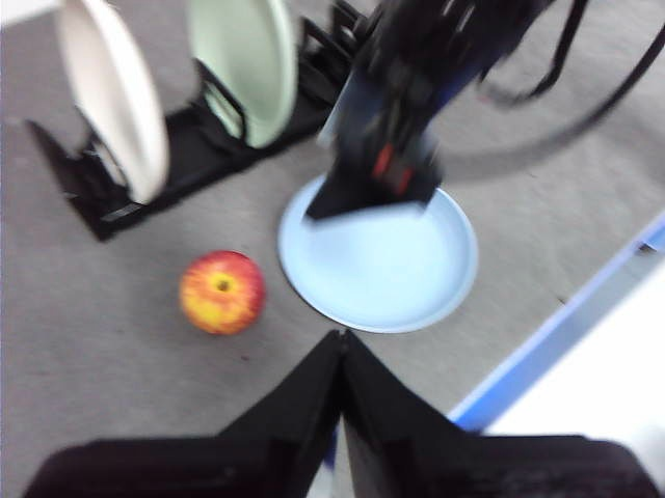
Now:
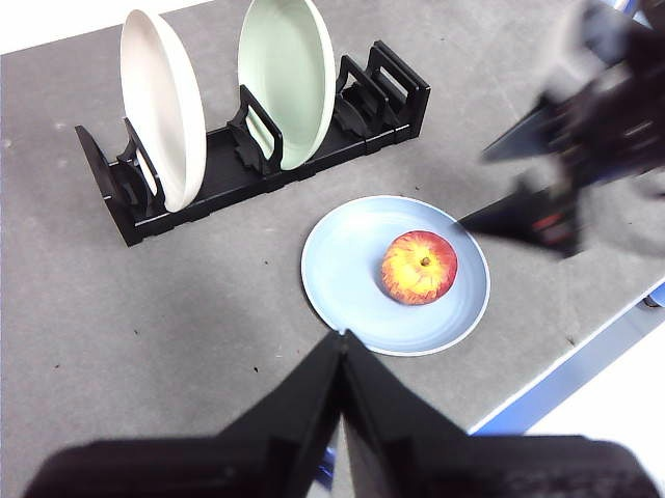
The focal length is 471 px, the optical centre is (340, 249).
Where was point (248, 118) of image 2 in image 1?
[209, 95]
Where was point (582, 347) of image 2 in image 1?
[573, 304]
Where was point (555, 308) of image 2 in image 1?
[543, 267]
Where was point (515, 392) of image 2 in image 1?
[507, 357]
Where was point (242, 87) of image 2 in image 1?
[198, 61]
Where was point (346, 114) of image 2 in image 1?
[314, 81]
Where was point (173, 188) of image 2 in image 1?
[140, 177]
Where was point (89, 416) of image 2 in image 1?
[80, 422]
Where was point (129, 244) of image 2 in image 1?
[100, 240]
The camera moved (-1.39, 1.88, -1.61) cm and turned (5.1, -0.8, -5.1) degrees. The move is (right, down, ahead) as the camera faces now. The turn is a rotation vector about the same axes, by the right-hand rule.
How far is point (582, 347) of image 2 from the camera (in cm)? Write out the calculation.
Same point in image 1: (573, 304)
Lens distortion: small
With the camera's turn undone = (573, 304) rotated by (-5.1, 0.8, 5.1) degrees = (577, 369)
Shift in y = 369 − 347 = 22 px
Pixels from centre = 369 − 249 = 120 px
Depth = (focal length × move down − pixels from centre × move ahead) ÷ shift = (471 × 1.88 − 120 × (-1.61)) ÷ 22 = (885.48 − (-193.2)) ÷ 22 = 1078.68 ÷ 22 = 49.0 cm
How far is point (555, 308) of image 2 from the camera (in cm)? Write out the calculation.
Same point in image 1: (543, 267)
Lens distortion: small
With the camera's turn undone = (543, 267) rotated by (-5.1, 0.8, 5.1) degrees = (548, 328)
Shift in y = 328 − 308 = 20 px
Pixels from centre = 328 − 249 = 79 px
Depth = (focal length × move down − pixels from centre × move ahead) ÷ shift = (471 × 1.88 − 79 × (-1.61)) ÷ 20 = (885.48 − (-127.19)) ÷ 20 = 1012.67 ÷ 20 = 50.6 cm
